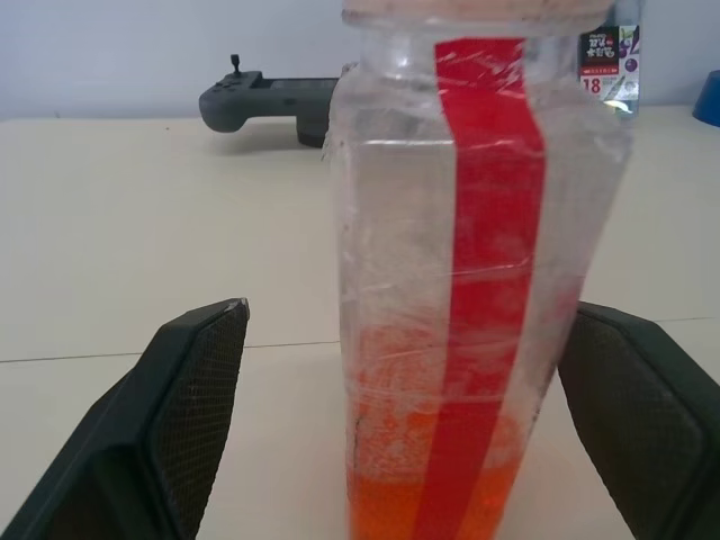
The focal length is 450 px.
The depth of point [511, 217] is 0.064 metres.
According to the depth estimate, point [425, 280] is 0.069 metres from the camera.
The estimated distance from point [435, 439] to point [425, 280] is 0.036 metres.
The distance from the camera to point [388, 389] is 0.083 metres.
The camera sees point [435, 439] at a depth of 0.086 metres.
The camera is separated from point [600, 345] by 0.078 metres.
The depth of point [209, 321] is 0.080 metres.
